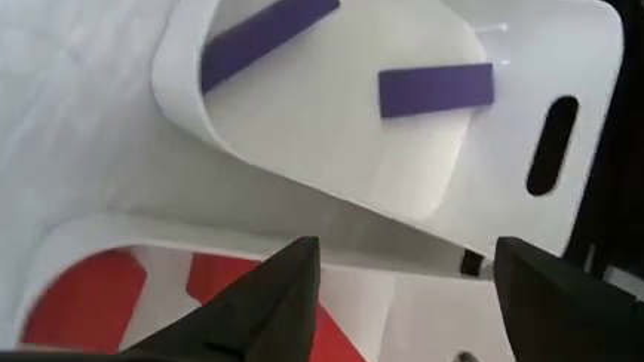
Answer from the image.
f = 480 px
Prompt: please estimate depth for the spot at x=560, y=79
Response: 24.8 centimeters

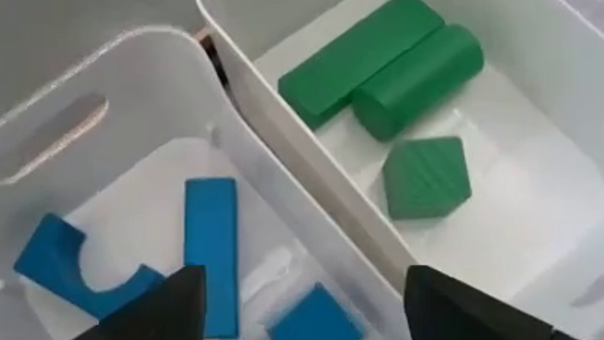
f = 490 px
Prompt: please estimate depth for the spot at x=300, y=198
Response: 20.2 centimeters

